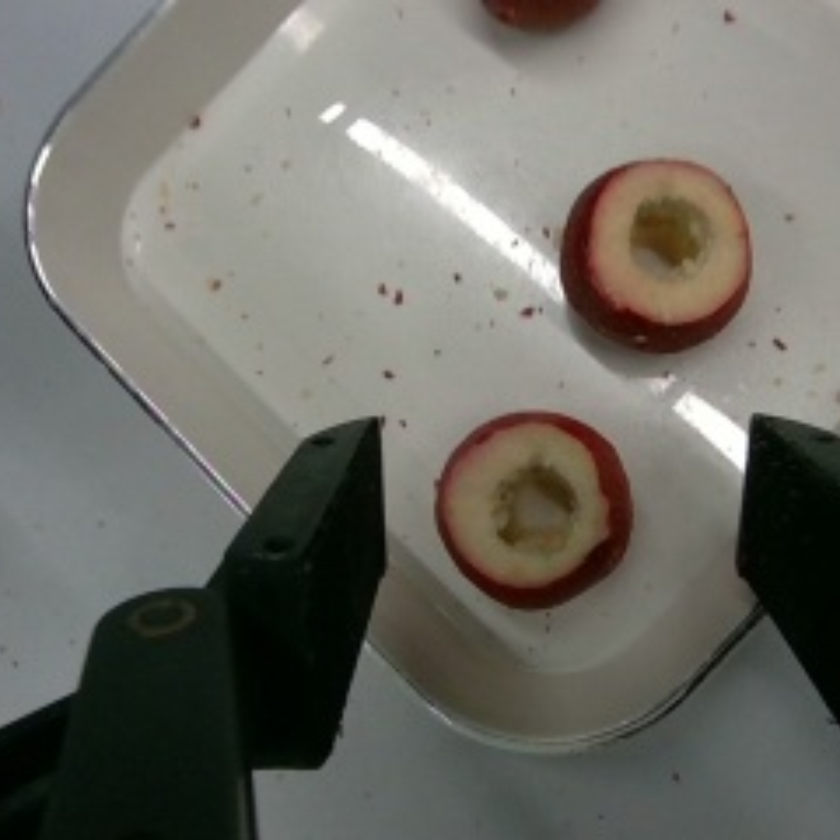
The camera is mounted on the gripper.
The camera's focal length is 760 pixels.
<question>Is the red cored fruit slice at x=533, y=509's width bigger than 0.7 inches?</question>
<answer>yes</answer>
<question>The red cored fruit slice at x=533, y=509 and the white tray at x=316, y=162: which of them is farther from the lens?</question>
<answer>The white tray sits farther back.</answer>
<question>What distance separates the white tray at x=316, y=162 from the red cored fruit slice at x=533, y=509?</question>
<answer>Estimated: 8 centimetres.</answer>
